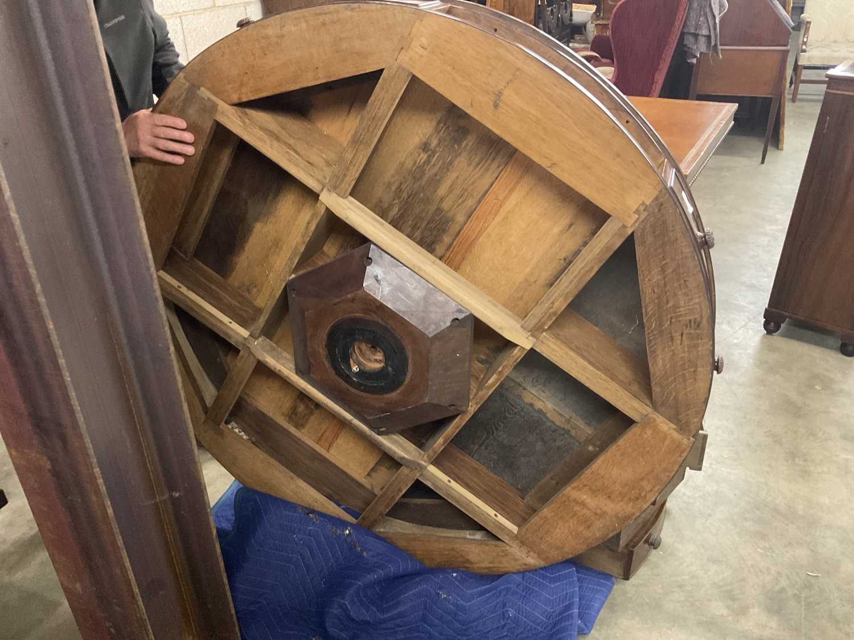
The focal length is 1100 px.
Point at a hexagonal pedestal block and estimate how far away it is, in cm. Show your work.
Location: (382, 339)
Edges: (300, 275), (465, 408)
Span in the image = √((465 − 300)² + (408 − 275)²) = 212 px
True span ≈ 41.8 cm
Distance = focal length × true span ÷ span in the image = 1100 × 41.8 ÷ 212 = 216.9 cm
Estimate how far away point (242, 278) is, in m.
2.335
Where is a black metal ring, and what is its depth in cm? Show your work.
Location: (373, 337)
Edges: (331, 327), (402, 383)
Span in the image = √((402 − 331)² + (383 − 327)²) = 90 px
True span ≈ 18.1 cm
Distance = focal length × true span ÷ span in the image = 1100 × 18.1 ÷ 90 = 221.2 cm
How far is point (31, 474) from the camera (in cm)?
180.7
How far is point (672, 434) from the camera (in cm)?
209.4
